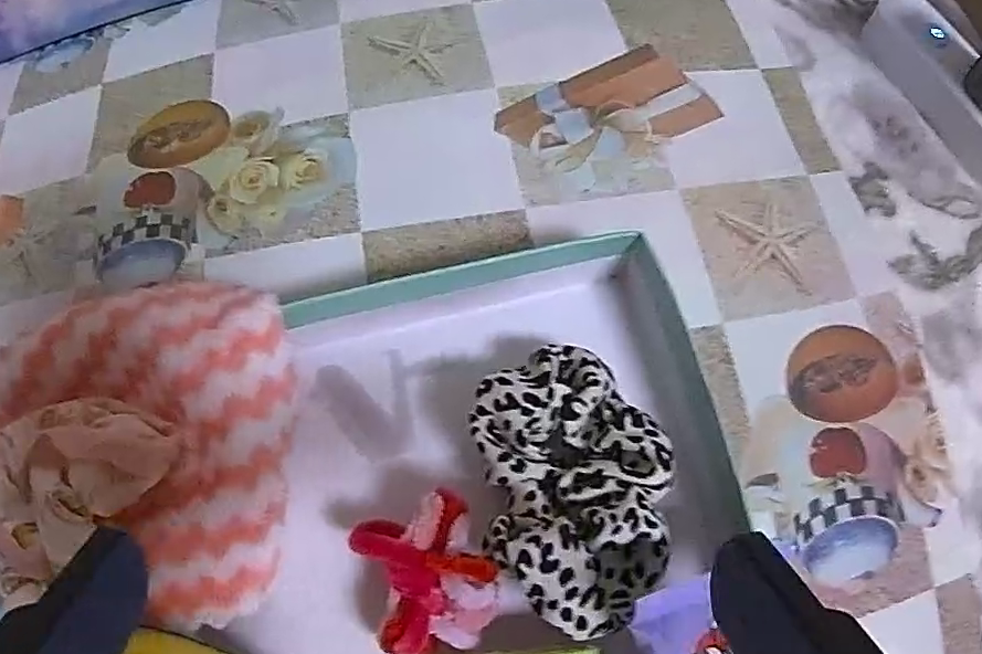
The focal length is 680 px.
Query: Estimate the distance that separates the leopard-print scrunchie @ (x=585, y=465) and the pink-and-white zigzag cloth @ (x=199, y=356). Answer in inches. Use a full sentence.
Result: Measured in 3D, the distance from the leopard-print scrunchie @ (x=585, y=465) to the pink-and-white zigzag cloth @ (x=199, y=356) is 4.9 inches.
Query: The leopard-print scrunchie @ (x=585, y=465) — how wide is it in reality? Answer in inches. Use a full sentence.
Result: The estimated width of the leopard-print scrunchie @ (x=585, y=465) is 2.0 inches.
